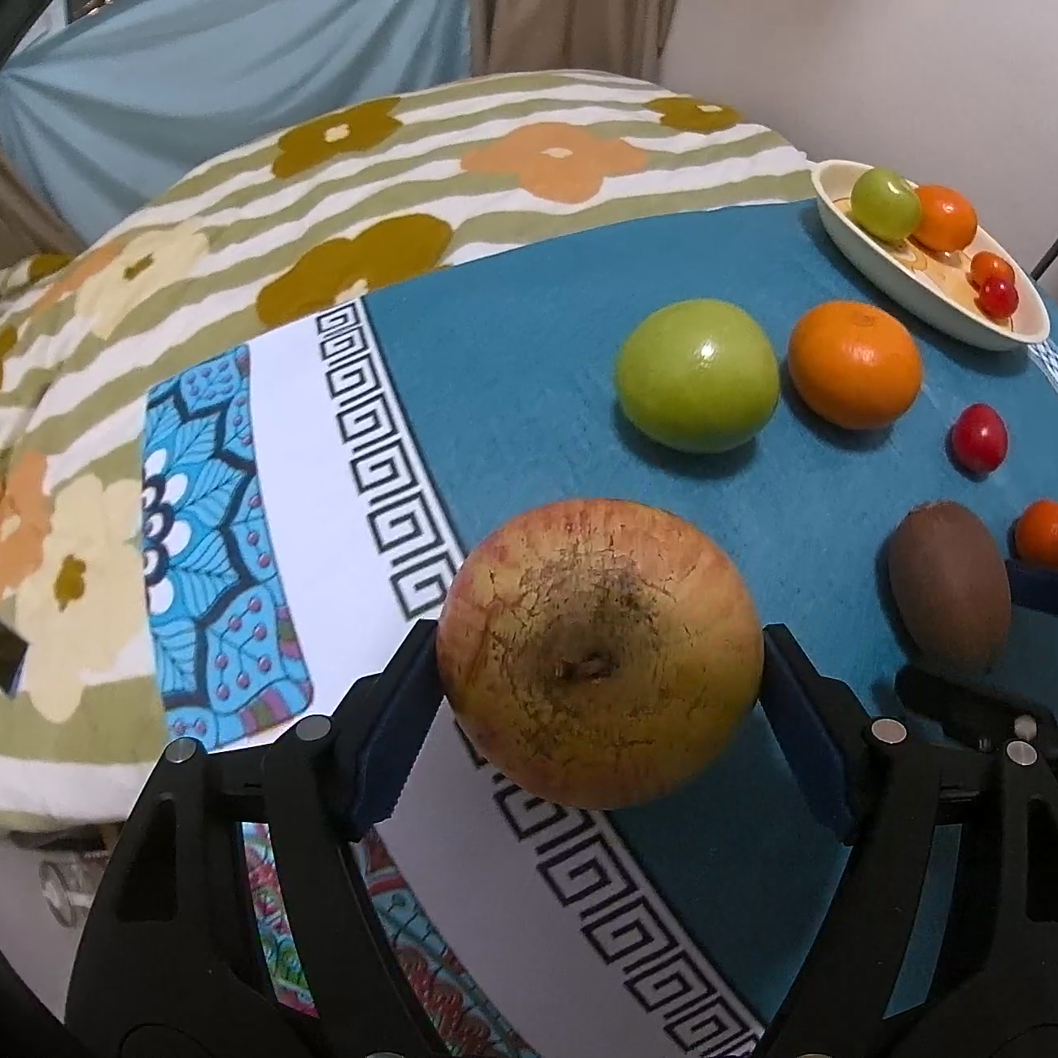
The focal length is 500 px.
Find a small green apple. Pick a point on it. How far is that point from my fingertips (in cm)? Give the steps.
Where the fingertips would meet: pixel (602, 628), depth ≈ 13.1 cm
Small green apple: pixel (698, 365), depth ≈ 14.6 cm
Ahead = object depth - fingertip depth = 14.6 - 13.1 = 1.5 cm
Right of the fingertips ≈ 2.9 cm
Down from the fingertips ≈ -7.5 cm
Total distance = √(ahead² + right² + down²) = √(1.5² + 2.9² + (-7.5)²) = 8.2 cm
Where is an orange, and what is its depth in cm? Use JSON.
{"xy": [852, 358], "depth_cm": 16.5}
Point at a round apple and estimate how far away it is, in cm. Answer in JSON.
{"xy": [599, 644], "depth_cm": 8.7}
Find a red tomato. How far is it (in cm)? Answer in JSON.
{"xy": [979, 439], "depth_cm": 17.9}
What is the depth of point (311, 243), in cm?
51.1
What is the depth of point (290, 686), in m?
0.13
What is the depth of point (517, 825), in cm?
11.8
